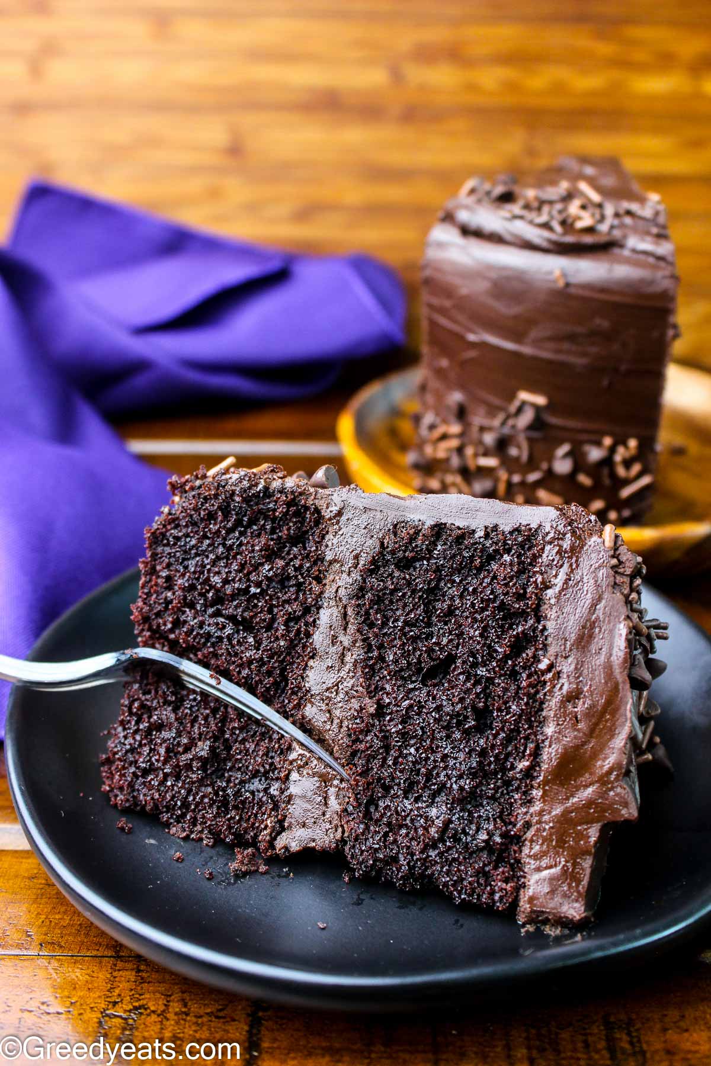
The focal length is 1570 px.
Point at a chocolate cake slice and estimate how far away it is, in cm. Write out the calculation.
Position in the image: (392, 684)
Opposite edges: (137, 620), (661, 748)
Size in the image = sqrt((661 - 137)^2 + (748 - 620)^2) = 539 px
Physical size ≈ 11.0 cm
Distance from the camera = focal length * physical size / size in the image = 1570 * 11.0 / 539 = 32.0 cm
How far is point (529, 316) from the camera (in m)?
0.413
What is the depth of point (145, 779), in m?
0.325
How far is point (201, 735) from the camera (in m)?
0.332
